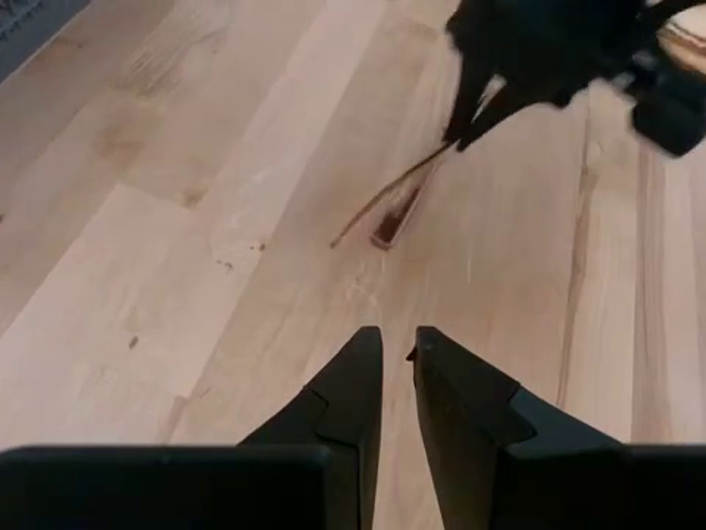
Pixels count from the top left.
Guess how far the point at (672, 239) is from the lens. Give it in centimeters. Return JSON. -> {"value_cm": 35.3}
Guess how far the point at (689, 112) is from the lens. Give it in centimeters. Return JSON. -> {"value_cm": 20.5}
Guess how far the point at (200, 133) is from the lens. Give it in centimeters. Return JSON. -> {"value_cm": 31.0}
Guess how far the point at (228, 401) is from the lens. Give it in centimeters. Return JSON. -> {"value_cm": 24.0}
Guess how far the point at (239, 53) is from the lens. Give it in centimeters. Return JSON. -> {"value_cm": 34.9}
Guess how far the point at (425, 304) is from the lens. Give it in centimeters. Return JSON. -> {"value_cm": 28.7}
